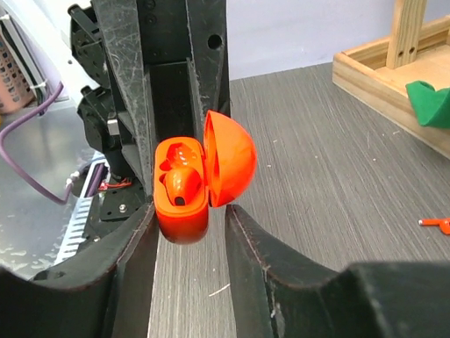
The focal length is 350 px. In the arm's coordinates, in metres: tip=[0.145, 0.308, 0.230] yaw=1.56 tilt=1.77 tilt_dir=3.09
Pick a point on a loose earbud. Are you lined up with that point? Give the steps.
Loose earbud: pixel (441, 224)
Where the gripper would land if lowered straight down: (191, 210)
Gap right in the image: about 0.226 m
Gap up in the image: about 0.131 m, ignoring height (the point only appears below the landing spot because of the viewpoint)
Image right, in the arm's axes = (cos(yaw), sin(yaw)) = (cos(1.56), sin(1.56)) = (0.011, 1.000)
Image up, in the arm's axes = (-sin(yaw), cos(yaw)) = (-1.000, 0.011)
Move = gap right * image right + gap up * image up = 0.226 * (0.011, 1.000) + 0.131 * (-1.000, 0.011) = (-0.129, 0.227) m
New position = tip + move = (0.145, 0.308) + (-0.129, 0.227) = (0.016, 0.535) m
Length of the move = sqrt((-0.129)^2 + 0.227^2) = 0.261 m
Lined up (within 0.02 m)? 0.261 >= 0.02, so no
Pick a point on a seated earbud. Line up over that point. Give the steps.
Seated earbud: pixel (182, 184)
Where the gripper would land if lowered straight down: (191, 210)
Gap right in the image: about 0.001 m
Gap up in the image: about -0.012 m, ignoring height (the point only appears above the landing spot because of the viewpoint)
Image right, in the arm's axes = (cos(yaw), sin(yaw)) = (cos(1.56), sin(1.56)) = (0.011, 1.000)
Image up, in the arm's axes = (-sin(yaw), cos(yaw)) = (-1.000, 0.011)
Move = gap right * image right + gap up * image up = 0.001 * (0.011, 1.000) + (-0.012) * (-1.000, 0.011) = (0.012, 0.001) m
New position = tip + move = (0.145, 0.308) + (0.012, 0.001) = (0.157, 0.309) m
Length of the move = sqrt(0.012^2 + 0.001^2) = 0.012 m
Already lined up (within 0.02 m)? 0.012 < 0.02, so yes
